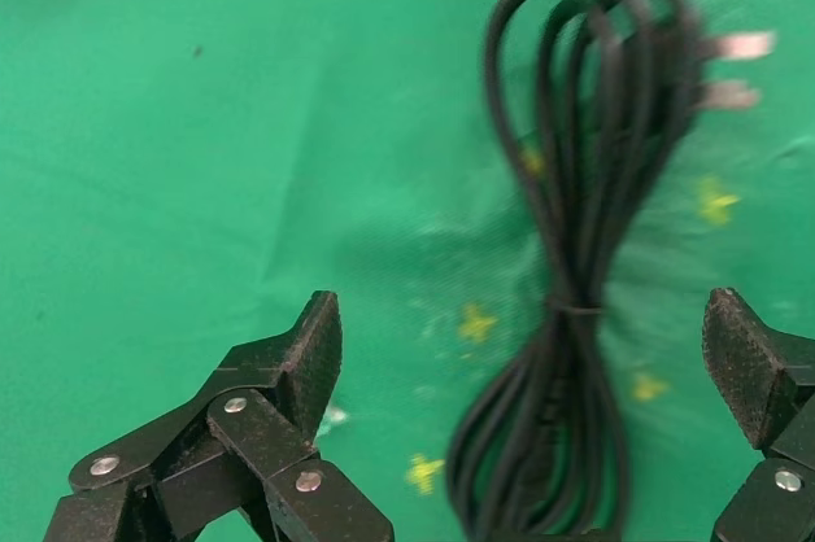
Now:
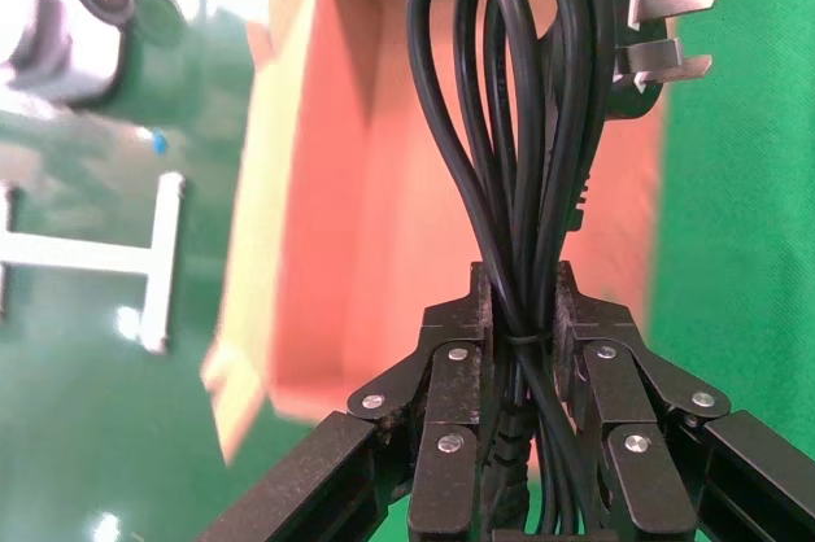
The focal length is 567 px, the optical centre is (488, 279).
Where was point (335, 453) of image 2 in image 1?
on the gripper
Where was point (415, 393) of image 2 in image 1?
on the gripper
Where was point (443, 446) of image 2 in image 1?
on the gripper
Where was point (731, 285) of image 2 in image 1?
out of view
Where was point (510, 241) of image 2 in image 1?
moved
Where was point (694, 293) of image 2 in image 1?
out of view
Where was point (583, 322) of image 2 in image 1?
on the gripper
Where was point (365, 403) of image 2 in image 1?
on the gripper
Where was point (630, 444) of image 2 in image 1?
on the gripper
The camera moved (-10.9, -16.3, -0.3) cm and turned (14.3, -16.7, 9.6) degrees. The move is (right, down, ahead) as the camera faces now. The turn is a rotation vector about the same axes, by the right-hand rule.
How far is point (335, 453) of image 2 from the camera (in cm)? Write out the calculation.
Same point in image 1: it moves with the camera, so can't triangulate
Depth ≈ 9.4 cm
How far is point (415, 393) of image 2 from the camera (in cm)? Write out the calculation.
Same point in image 1: it moves with the camera, so can't triangulate
Depth ≈ 11.0 cm
